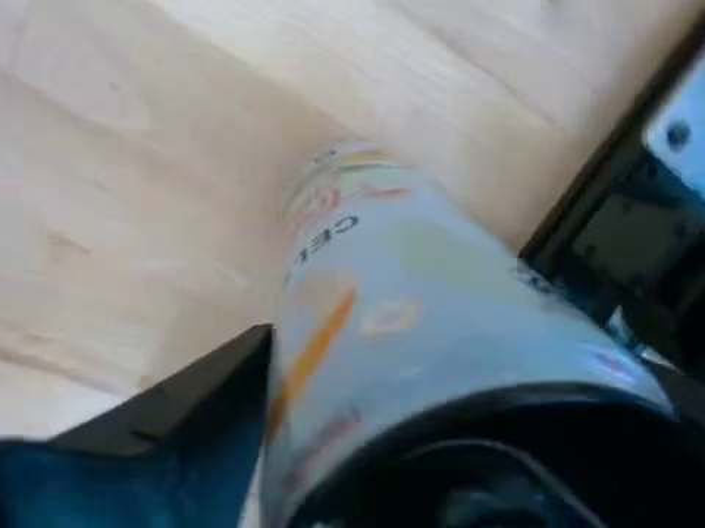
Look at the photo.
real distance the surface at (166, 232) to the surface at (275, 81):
7 centimeters
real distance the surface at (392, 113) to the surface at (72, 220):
13 centimeters
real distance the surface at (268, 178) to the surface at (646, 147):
15 centimeters
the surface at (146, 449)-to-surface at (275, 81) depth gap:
12 centimeters
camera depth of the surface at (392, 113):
18 centimeters
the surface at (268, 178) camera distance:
19 centimeters
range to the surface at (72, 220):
19 centimeters
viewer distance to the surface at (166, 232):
19 centimeters
